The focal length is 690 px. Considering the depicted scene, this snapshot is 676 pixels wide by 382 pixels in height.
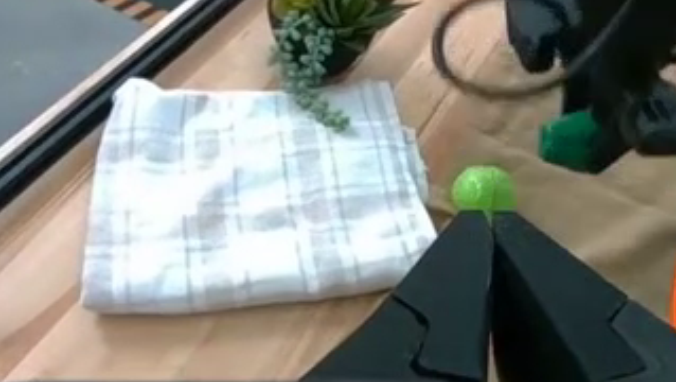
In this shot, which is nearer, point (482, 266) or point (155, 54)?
point (482, 266)

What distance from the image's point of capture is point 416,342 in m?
0.065

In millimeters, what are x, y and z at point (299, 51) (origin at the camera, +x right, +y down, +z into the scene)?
(-32, -121, 600)

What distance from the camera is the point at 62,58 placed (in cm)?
182.7

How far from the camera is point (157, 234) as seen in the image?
512mm

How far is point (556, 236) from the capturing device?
1.836 ft

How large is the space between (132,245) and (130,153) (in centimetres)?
8.1

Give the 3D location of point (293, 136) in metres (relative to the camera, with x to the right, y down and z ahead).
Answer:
(-0.035, -0.045, 0.576)

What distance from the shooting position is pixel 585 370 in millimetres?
60

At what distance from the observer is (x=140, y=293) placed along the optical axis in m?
0.487

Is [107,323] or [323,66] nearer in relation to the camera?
[107,323]

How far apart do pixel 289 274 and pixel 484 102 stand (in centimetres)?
26.6

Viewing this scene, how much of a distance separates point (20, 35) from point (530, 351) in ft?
6.610

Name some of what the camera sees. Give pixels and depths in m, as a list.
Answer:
- pepper (579, 139): 0.482 m

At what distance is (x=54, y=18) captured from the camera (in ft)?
6.260

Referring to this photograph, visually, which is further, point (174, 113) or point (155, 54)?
point (155, 54)

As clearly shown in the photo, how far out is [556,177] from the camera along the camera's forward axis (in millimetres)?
596

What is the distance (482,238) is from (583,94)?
42.8 centimetres
